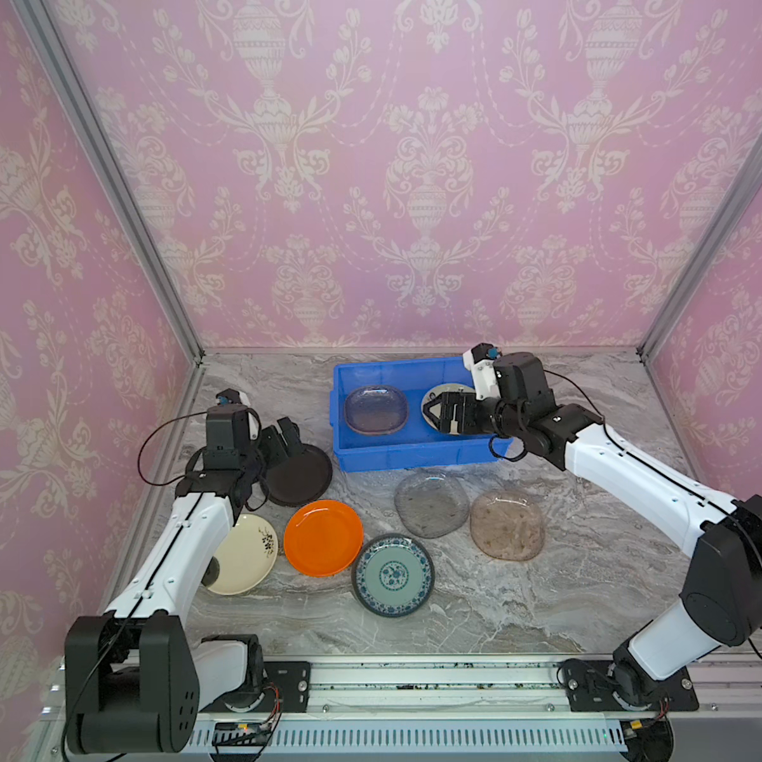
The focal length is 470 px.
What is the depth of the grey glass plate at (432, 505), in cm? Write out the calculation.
Opposite edges: (395, 505), (468, 505)
Physical size ≈ 14.9 cm
Size in pixels = 468 - 395 = 73 px
Distance = focal length · physical size / size in pixels = 470 · 14.9 / 73 = 95.9 cm
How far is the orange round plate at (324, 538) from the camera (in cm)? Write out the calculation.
Opposite edges: (284, 538), (363, 538)
Physical size ≈ 15.3 cm
Size in pixels = 363 - 284 = 79 px
Distance = focal length · physical size / size in pixels = 470 · 15.3 / 79 = 91.0 cm
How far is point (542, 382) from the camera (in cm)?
65.5
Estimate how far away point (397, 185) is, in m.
0.927
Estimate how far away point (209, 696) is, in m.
0.553
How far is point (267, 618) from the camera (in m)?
0.828
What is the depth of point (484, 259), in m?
1.061
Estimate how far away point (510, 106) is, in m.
0.816
